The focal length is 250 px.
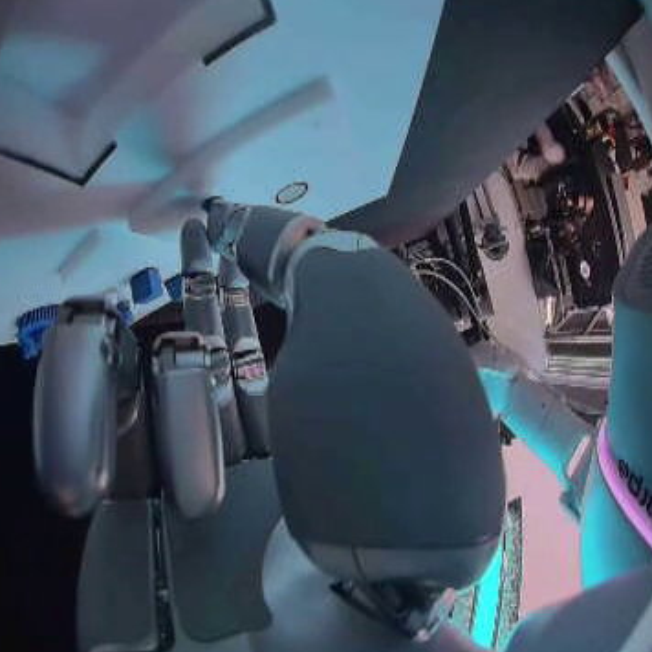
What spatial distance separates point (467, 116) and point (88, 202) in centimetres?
24.5

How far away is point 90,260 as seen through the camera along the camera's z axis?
105 mm

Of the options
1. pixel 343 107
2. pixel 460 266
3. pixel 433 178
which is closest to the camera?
pixel 343 107

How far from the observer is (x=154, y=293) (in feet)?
0.485

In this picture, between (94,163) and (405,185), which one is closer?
(94,163)

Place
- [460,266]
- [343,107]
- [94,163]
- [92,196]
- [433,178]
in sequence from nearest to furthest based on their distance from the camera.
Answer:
1. [94,163]
2. [92,196]
3. [343,107]
4. [433,178]
5. [460,266]

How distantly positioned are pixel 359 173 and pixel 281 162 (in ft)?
0.261

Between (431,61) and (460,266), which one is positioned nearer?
(431,61)

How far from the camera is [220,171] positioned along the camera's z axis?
0.098 metres

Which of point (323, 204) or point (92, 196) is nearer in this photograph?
point (92, 196)

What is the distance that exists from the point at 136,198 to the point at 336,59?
102mm

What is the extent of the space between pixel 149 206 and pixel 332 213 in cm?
16.6

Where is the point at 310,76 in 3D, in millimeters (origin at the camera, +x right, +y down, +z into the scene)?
(-3, -77, 76)

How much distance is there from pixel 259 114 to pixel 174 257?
0.118 meters

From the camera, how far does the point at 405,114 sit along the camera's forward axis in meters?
0.123

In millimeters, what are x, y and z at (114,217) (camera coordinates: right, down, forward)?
(-105, -44, 89)

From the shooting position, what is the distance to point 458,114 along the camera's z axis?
0.464ft

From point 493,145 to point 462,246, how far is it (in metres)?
0.390

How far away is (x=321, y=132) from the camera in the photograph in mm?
111

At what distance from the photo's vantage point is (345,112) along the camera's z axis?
104 mm

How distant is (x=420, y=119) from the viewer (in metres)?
0.134

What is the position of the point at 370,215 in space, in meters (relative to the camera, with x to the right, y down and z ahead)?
(0.058, -0.109, 0.292)

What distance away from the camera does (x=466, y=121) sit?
15.4cm
